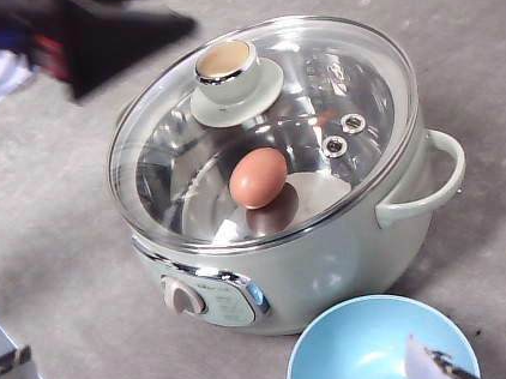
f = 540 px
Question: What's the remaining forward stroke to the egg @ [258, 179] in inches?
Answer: 12.8

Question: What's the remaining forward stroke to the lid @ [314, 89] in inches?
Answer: 14.1

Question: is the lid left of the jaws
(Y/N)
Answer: N

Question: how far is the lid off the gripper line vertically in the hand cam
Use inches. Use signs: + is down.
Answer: -1.5

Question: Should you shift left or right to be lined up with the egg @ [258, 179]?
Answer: right

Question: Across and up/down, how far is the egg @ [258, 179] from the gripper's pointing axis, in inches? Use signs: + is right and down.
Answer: 1.1, 1.2

